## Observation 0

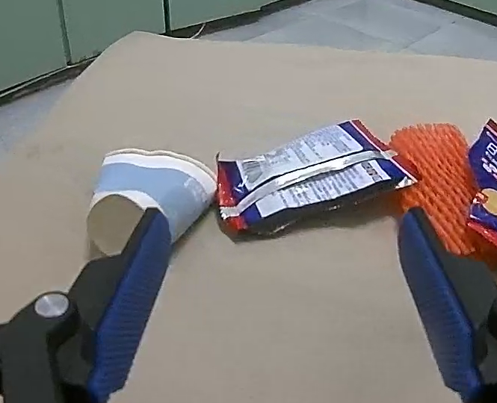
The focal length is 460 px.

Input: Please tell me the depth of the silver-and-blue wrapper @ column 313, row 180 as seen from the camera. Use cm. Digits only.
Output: 30.2
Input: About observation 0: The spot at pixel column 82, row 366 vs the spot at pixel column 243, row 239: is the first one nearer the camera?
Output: yes
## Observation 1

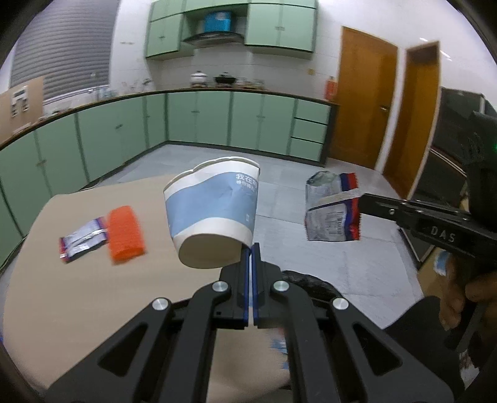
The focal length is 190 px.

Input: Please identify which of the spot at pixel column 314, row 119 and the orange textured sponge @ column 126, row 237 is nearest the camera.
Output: orange textured sponge @ column 126, row 237
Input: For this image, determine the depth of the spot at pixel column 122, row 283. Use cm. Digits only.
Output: 21.7
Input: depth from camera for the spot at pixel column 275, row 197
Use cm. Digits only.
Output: 144.3
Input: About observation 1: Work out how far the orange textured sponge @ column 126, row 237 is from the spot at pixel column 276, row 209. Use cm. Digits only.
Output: 110.8
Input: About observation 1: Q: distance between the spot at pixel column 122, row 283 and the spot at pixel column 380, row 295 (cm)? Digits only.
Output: 106.0
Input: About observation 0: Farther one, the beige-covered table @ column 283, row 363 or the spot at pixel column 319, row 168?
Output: spot at pixel column 319, row 168
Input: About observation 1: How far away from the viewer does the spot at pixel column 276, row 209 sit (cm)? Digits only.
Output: 130.7
